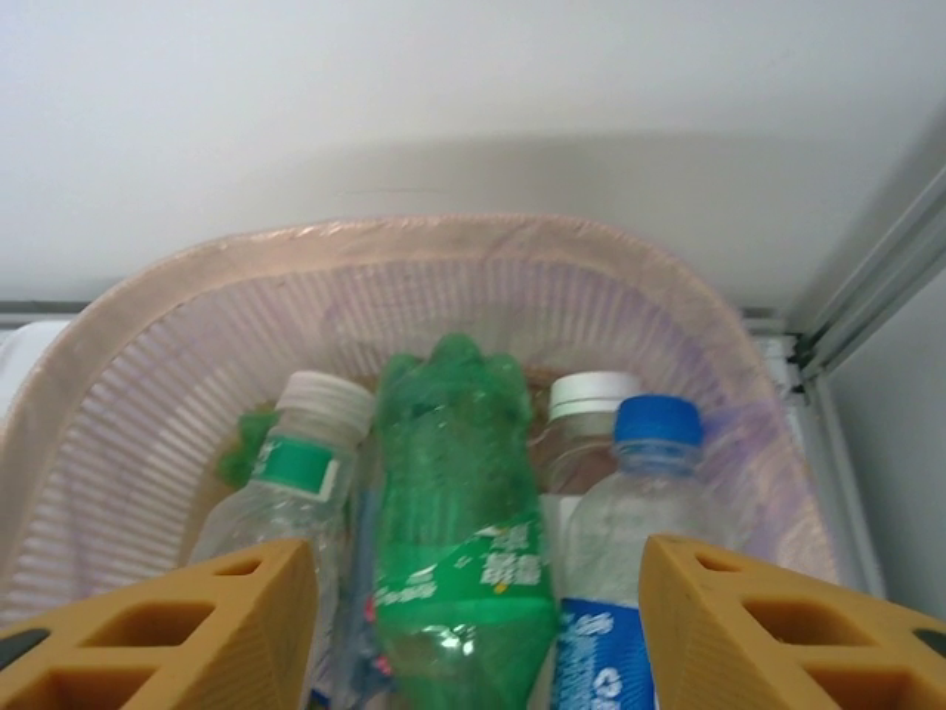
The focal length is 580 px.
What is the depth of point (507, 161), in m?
0.422
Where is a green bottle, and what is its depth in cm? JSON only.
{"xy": [467, 617], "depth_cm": 17.5}
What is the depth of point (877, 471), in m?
0.505
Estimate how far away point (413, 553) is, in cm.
18.9
